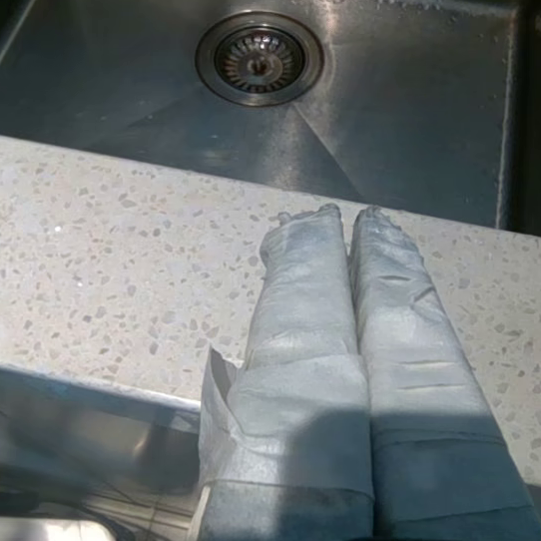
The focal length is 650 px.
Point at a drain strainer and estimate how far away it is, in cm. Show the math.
Location: (259, 59)
Edges: (197, 58), (321, 58)
Span in the image = 321 − 197 = 124 px
Real span ≈ 11.4 cm
Depth = focal length × real span ÷ span in the image = 650 × 11.4 ÷ 124 = 59.8 cm
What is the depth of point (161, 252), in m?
0.259
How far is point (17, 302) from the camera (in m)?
0.251
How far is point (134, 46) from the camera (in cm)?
59.3
